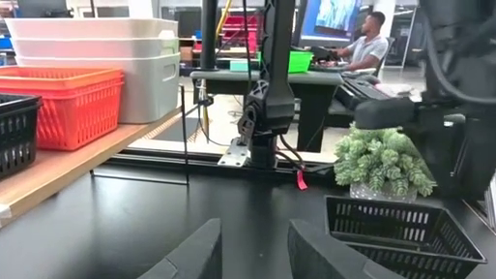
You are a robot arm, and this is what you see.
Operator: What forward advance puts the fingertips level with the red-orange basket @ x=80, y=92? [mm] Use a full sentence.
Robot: For the fingertips to be even with the red-orange basket @ x=80, y=92, the arm must advance 213 millimeters.
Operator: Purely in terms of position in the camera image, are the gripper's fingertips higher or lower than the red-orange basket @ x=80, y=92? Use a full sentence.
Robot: The gripper's fingertips are lower in the camera image.
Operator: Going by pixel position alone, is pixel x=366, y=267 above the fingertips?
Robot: No.
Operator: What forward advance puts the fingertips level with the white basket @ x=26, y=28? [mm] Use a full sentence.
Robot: For the fingertips to be even with the white basket @ x=26, y=28, the arm must advance 317 millimeters.
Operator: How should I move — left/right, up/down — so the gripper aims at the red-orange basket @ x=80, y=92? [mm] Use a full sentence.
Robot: To aim the arm at the red-orange basket @ x=80, y=92, jog it 153 millimeters left and 30 millimeters up.
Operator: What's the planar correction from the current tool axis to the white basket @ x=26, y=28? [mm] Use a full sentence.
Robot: Along its own axes, the gripper should go toward the white basket @ x=26, y=28 by 255 millimeters left and 96 millimeters up.
